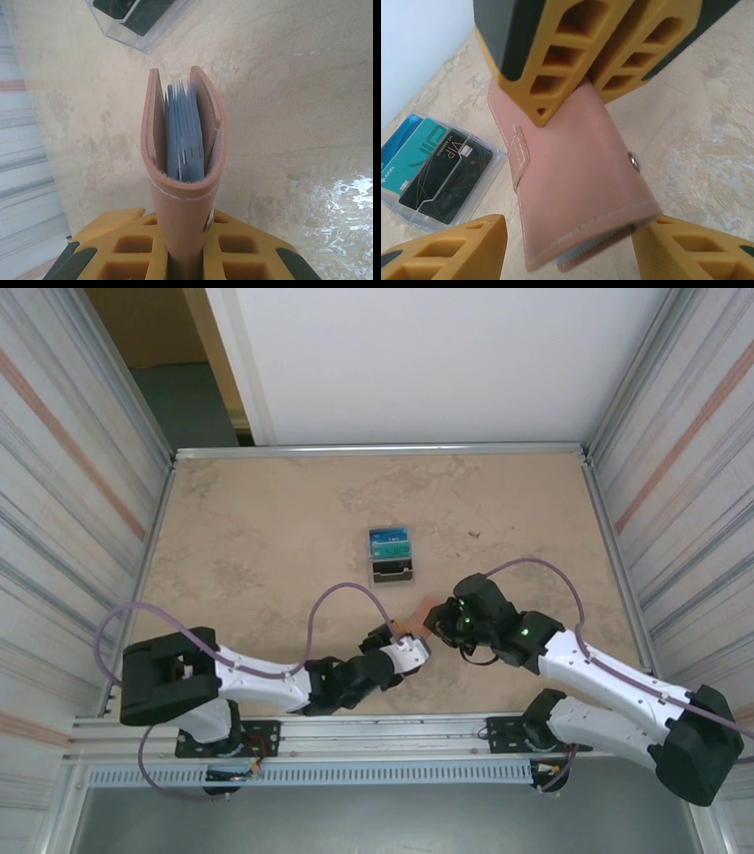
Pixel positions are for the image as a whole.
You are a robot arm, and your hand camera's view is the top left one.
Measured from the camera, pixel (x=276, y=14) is 15.3 centimetres away.
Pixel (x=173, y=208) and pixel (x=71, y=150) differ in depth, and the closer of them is pixel (x=173, y=208).
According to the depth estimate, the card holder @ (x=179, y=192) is 4.7 centimetres from the camera.
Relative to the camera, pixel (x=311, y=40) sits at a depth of 14.2 centimetres.
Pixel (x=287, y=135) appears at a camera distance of 16.6 centimetres.
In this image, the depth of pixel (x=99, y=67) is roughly 33.1 centimetres.
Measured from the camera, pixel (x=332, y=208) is 15.5 centimetres away.
